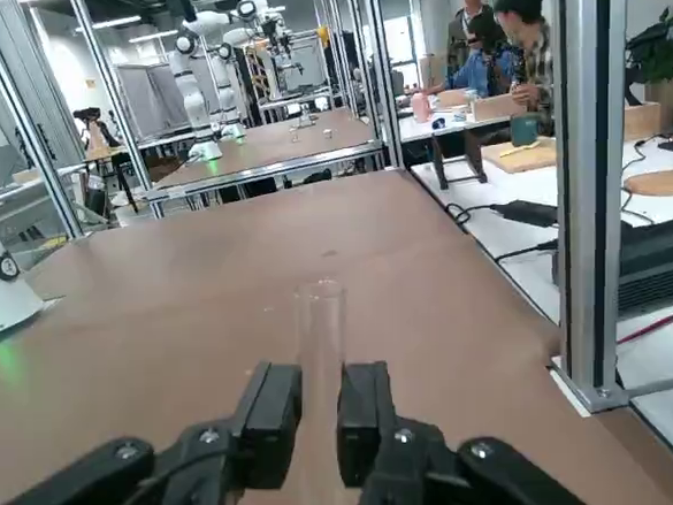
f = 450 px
[request] Give me the direct distance from the point at (604, 358) to the point at (175, 408). (in mm) A rough figure will do.
[reply] roughly 511 mm
[request] Give me the direct distance from the point at (575, 175) to the point at (366, 150). (in mm) A rough figure will do.
[reply] roughly 1913 mm
[request] Give me the direct distance from the point at (662, 288) to the point at (345, 155). (in mm) A rough figure will do.
[reply] roughly 1777 mm
[request] Tell me the distance between the camera and the point at (345, 155). (in mm) A rough figure will do.
[reply] roughly 2210 mm
[request] What's the range from the camera to the point at (575, 175), in mm? A rough figure will do.
[reply] roughly 374 mm
[request] I'd like the distance from the camera to the point at (96, 140). (in mm) A rough figure will do.
[reply] roughly 5362 mm
[request] I want to know how far the point at (366, 150) is from the camera. (in mm) A rough figure will do.
[reply] roughly 2233 mm
